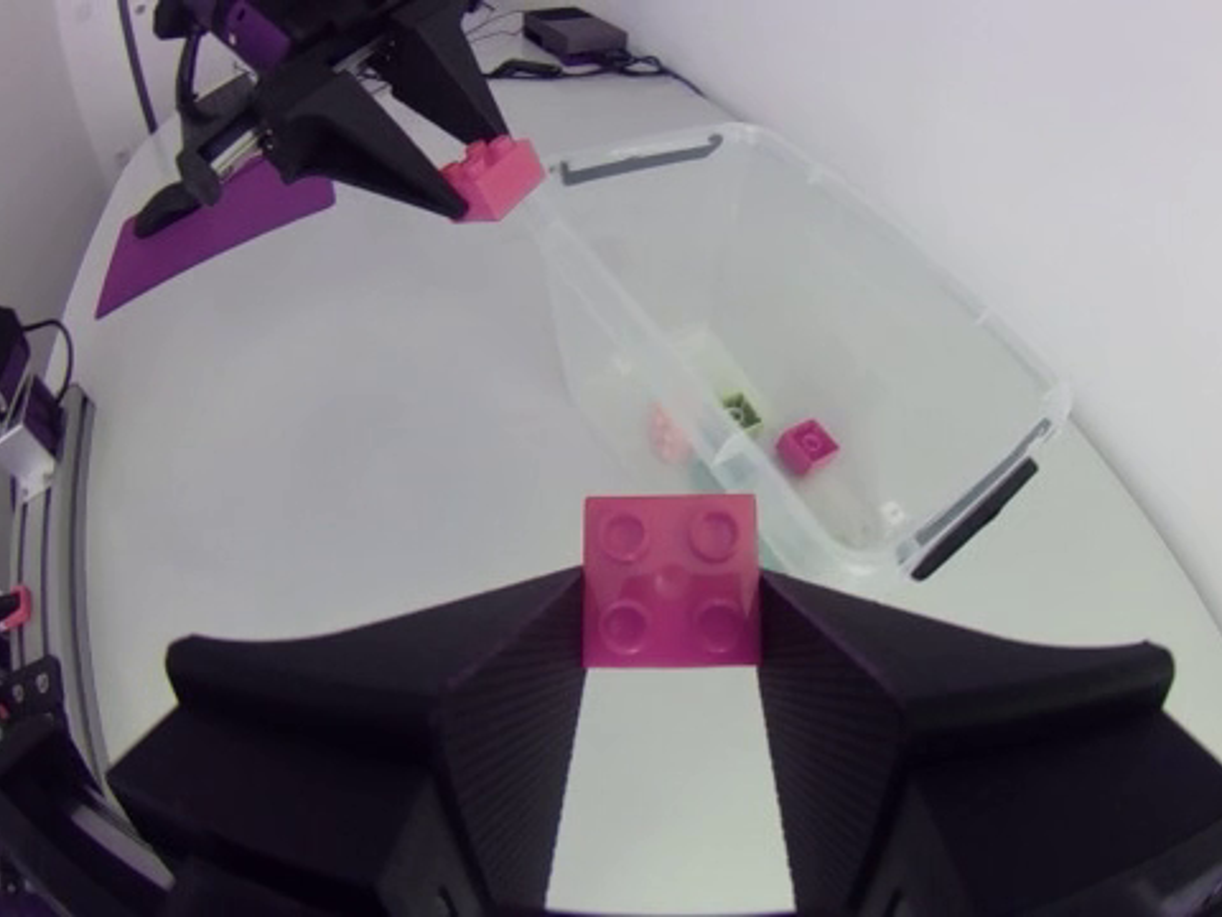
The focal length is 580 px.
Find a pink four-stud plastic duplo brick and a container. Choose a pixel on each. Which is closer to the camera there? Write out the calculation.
Pink four-stud plastic duplo brick: at (670, 546), depth ≈ 10.3 cm
Container: at (744, 291), depth ≈ 42.9 cm
Comparison: 10.3 < 42.9
Closer: pink four-stud plastic duplo brick
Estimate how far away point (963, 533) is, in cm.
21.2
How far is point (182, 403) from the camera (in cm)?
36.7
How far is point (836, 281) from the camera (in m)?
0.358
